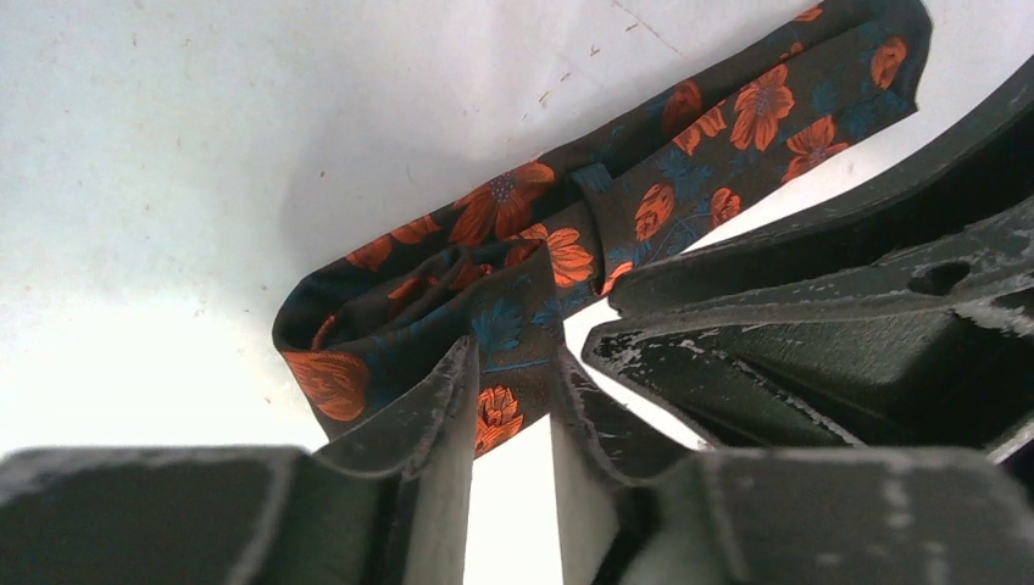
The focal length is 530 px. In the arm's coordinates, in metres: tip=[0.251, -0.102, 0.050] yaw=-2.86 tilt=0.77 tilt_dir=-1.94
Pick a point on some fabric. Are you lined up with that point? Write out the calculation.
Fabric: at (489, 268)
Going straight down, the gripper lands at: (502, 349)
Error right in the image ≈ 0.004 m
Error up in the image ≈ 0.021 m
Image right, in the arm's axes = (cos(yaw), sin(yaw)) = (cos(-2.86), sin(-2.86)) = (-0.961, -0.278)
Image up, in the arm's axes = (-sin(yaw), cos(yaw)) = (0.278, -0.961)
Move = error right × image right + error up × image up = 0.004 × (-0.961, -0.278) + 0.021 × (0.278, -0.961) = (0.002, -0.021) m
Target = tip + move = (0.251, -0.102) + (0.002, -0.021) = (0.253, -0.123) m
Distance to move = √(0.002² + (-0.021)²) = 0.021 m
Lined up (within 0.02 m)? 0.021 ≥ 0.02, so no
